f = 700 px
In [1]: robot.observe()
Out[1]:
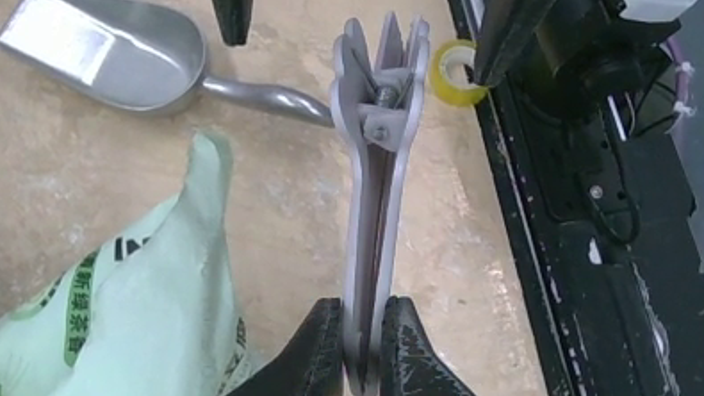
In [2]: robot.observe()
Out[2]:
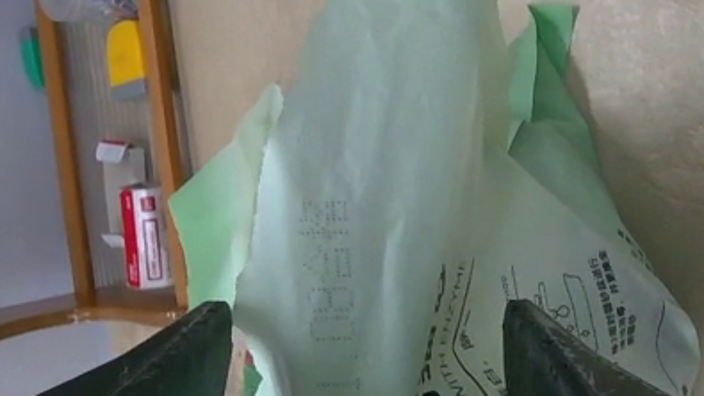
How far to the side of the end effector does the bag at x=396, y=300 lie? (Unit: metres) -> right: 0.007 metres
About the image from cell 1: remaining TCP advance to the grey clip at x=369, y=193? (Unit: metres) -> 0.035 metres
